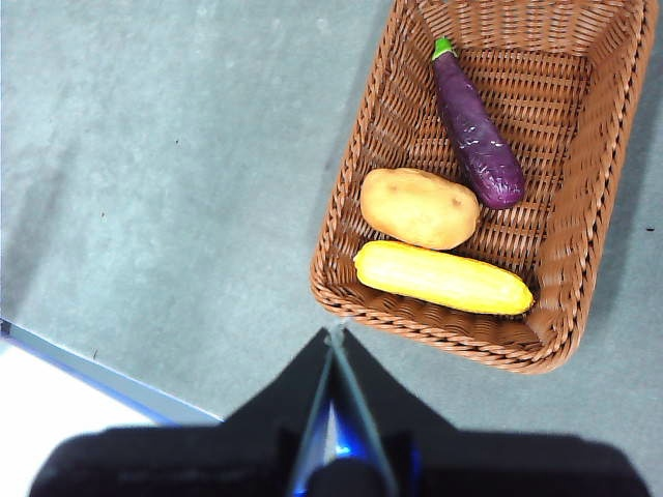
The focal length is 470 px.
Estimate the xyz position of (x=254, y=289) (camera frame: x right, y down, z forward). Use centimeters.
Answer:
(-8.2, 4.1, 44.8)

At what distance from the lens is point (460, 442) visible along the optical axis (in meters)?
0.06

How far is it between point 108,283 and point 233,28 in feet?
1.04

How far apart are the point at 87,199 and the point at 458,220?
0.43m

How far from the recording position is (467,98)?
36.5 cm

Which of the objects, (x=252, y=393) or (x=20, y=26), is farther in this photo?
(x=20, y=26)

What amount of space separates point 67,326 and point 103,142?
0.22 meters

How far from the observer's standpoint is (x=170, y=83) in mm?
545

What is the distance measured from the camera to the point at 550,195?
1.202 feet

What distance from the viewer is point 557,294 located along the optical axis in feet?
1.02

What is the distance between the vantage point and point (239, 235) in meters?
0.47

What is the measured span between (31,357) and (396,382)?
1.835 ft

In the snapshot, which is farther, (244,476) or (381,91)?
(381,91)

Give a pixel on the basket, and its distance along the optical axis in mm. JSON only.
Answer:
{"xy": [580, 197], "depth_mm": 324}

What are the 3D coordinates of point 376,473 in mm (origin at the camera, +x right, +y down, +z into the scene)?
(5, 34, 70)

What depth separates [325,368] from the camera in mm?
104

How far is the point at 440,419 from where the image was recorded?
0.279 ft

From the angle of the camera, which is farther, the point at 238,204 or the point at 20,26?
the point at 20,26
